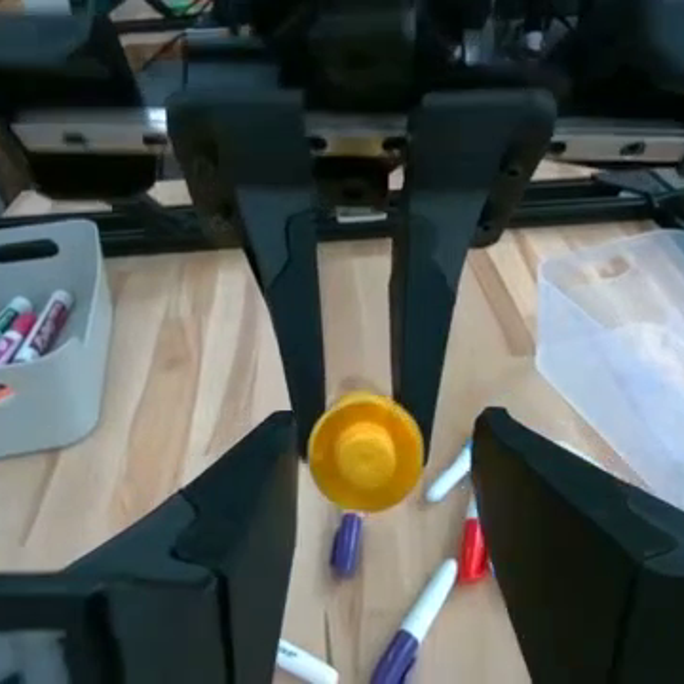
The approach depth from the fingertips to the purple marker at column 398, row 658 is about thirteen centimetres.
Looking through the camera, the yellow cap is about nine centimetres away.
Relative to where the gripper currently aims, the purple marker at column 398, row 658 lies two centimetres to the right and nineteen centimetres down.
